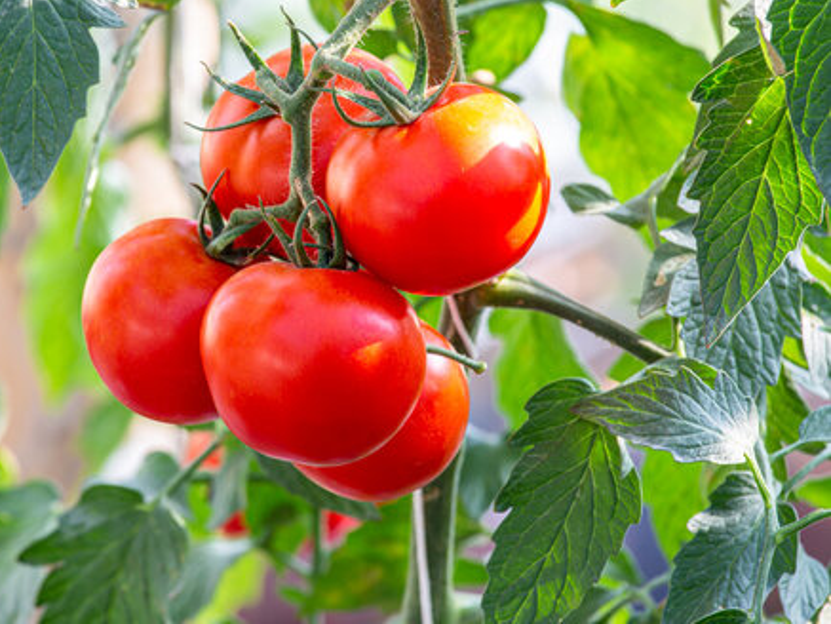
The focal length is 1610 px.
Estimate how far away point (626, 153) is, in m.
0.710
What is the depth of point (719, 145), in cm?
47.7
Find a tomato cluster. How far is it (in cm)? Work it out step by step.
Position in the image: (324, 320)
Endpoints: (145, 415), (537, 134)
Apparent size = sqrt((537 - 145)**2 + (415 - 134)**2) = 482 px
Real size ~ 14.5 cm
Depth = focal length * real size / apparent size = 1610 * 14.5 / 482 = 48.4 cm
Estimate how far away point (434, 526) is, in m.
0.634
